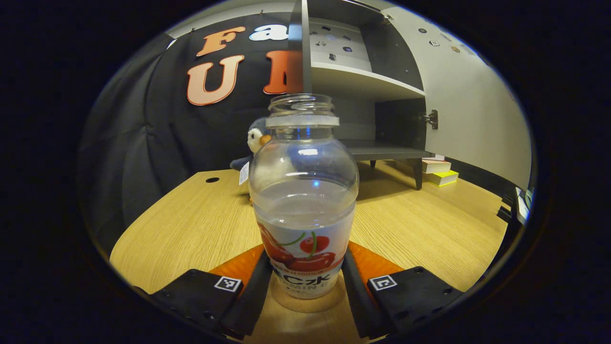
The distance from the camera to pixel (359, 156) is 0.28 metres.
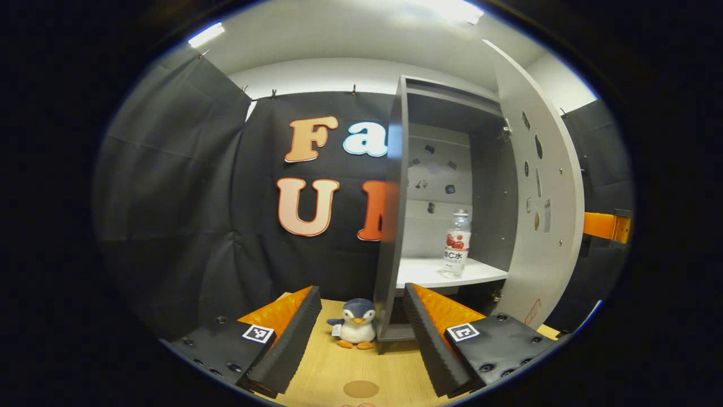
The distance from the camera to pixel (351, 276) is 0.81 metres.
